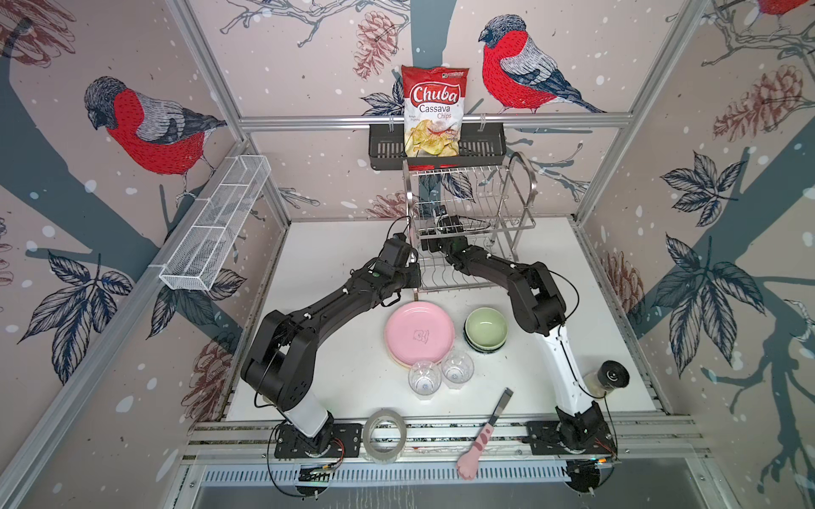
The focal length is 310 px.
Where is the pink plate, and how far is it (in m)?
(417, 331), 0.908 m
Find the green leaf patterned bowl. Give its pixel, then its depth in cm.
(484, 340), 87.6 cm
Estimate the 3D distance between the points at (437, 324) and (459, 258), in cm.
22.0
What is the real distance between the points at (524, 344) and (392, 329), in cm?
39.0
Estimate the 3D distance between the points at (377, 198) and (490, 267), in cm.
63.1
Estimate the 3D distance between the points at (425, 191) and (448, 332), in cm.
55.1
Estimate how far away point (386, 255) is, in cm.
69.7
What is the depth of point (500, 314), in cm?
85.9
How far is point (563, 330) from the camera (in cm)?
64.5
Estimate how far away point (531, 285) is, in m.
0.681
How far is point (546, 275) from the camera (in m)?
0.653
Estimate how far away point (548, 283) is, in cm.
65.3
